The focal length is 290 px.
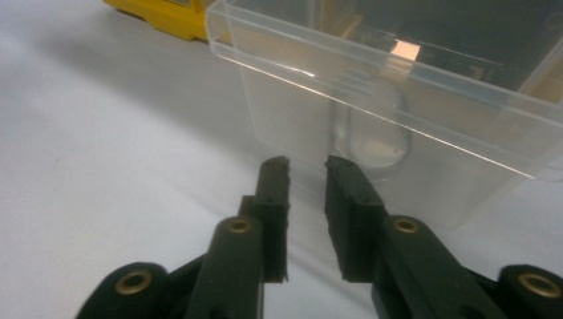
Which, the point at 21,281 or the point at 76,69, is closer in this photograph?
the point at 21,281

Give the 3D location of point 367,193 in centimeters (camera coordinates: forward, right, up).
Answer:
(7.9, 2.4, -0.9)

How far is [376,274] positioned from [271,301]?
0.265ft

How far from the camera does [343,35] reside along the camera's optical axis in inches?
7.51

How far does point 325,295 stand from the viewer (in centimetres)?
14.1

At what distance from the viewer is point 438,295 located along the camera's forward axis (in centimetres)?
5.1

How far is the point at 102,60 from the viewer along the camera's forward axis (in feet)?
0.846

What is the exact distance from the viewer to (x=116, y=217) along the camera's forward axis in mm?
169

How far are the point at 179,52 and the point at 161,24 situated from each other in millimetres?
39

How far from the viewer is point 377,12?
6.64 inches

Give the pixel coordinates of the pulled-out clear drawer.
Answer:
[399, 100]

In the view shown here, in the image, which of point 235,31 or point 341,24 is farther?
point 341,24

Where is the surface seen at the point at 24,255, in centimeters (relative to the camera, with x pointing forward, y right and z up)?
(15.8, -14.1, -5.2)

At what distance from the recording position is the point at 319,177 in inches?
7.00

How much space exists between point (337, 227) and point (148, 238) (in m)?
0.119

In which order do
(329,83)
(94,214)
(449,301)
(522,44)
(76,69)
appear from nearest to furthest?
(449,301)
(329,83)
(522,44)
(94,214)
(76,69)

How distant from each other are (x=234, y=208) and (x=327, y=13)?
0.137 meters

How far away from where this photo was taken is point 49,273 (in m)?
0.152
